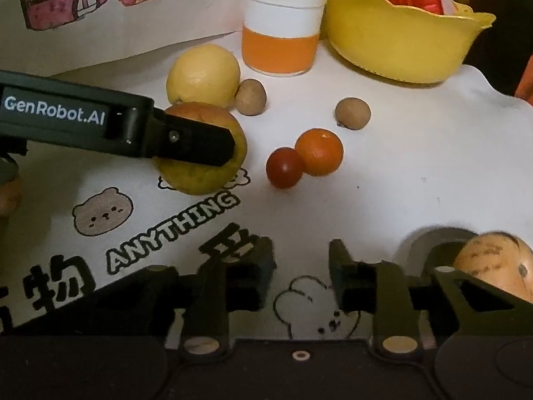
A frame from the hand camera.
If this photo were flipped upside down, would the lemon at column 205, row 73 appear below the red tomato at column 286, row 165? yes
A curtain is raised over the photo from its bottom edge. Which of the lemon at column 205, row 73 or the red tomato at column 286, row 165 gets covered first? the red tomato
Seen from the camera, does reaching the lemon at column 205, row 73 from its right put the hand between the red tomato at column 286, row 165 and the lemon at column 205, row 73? yes
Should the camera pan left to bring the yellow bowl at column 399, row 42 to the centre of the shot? no
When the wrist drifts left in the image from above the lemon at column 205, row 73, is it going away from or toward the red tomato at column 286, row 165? away from
